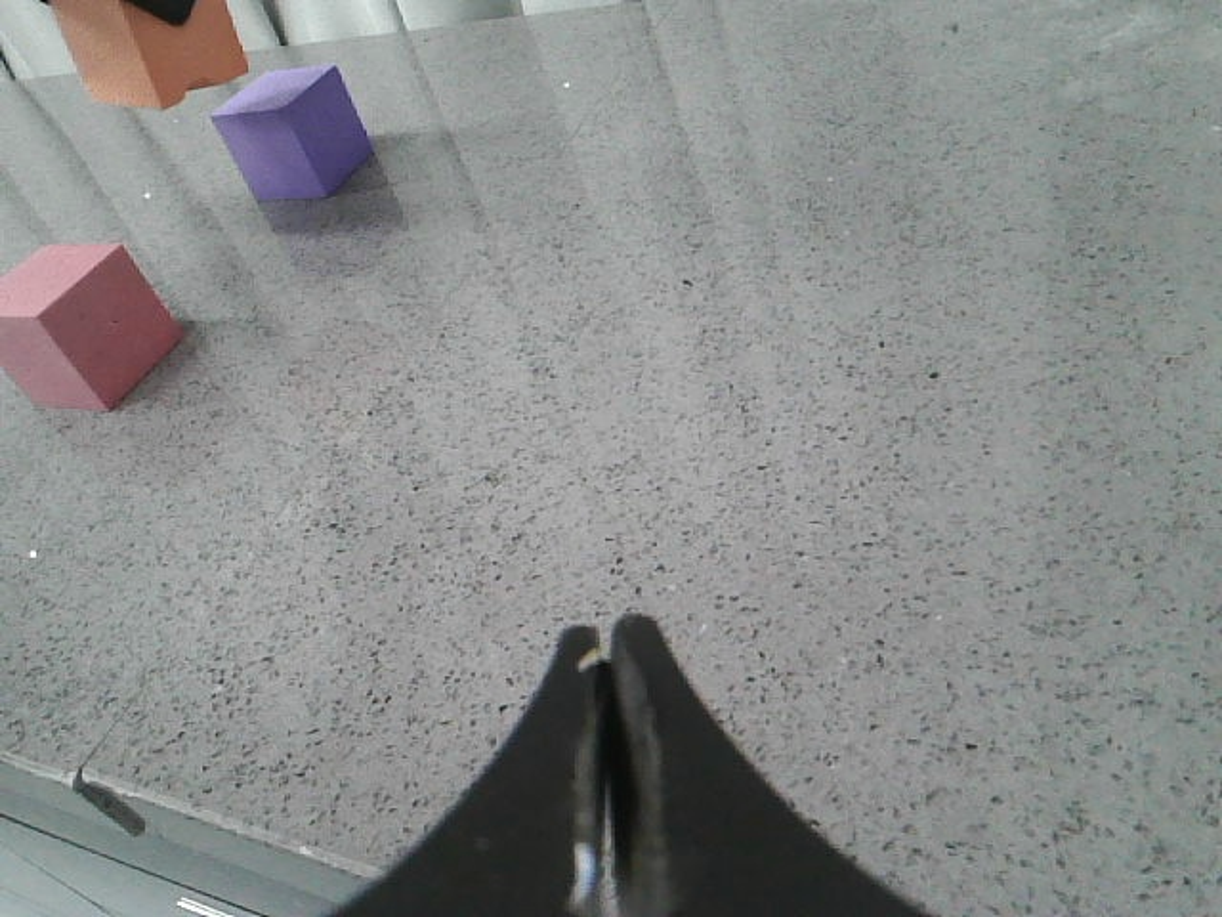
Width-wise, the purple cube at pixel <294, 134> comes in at 8.2 centimetres.
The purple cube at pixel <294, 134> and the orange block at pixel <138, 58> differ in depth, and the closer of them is the orange block.
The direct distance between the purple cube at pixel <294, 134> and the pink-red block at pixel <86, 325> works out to 18.4 centimetres.
